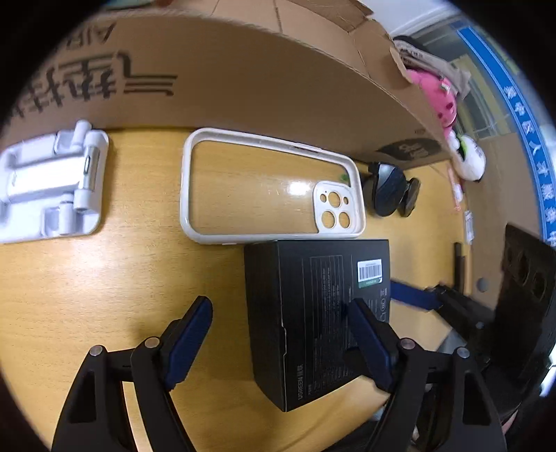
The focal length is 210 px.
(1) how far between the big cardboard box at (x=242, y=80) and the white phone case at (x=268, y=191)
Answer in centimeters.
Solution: The distance of the big cardboard box at (x=242, y=80) from the white phone case at (x=268, y=191) is about 7.6 centimeters.
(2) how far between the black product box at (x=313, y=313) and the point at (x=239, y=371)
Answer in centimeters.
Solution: The distance of the black product box at (x=313, y=313) from the point at (x=239, y=371) is about 7.0 centimeters.
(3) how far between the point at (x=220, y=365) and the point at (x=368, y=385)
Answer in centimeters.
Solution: The distance of the point at (x=220, y=365) from the point at (x=368, y=385) is about 18.2 centimeters.
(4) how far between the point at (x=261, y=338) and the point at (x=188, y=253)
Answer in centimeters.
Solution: The distance of the point at (x=261, y=338) from the point at (x=188, y=253) is about 6.3 centimeters.
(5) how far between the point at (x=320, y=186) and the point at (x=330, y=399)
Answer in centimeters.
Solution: The distance of the point at (x=320, y=186) from the point at (x=330, y=399) is about 19.7 centimeters.
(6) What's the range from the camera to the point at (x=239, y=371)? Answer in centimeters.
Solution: Measured from the camera, the point at (x=239, y=371) is 12.1 centimeters away.
